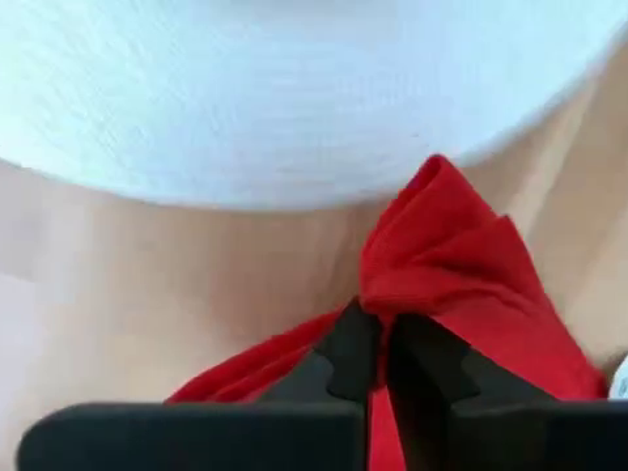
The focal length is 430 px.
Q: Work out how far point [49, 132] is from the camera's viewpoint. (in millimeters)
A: Around 141 millimeters
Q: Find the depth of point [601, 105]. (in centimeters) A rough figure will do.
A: Around 18 centimeters
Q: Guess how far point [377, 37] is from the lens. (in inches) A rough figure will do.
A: Around 6 inches
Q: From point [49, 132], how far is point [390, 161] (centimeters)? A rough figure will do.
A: Around 12 centimeters
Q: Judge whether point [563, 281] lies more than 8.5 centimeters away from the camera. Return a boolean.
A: True
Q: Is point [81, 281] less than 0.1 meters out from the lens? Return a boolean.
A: False
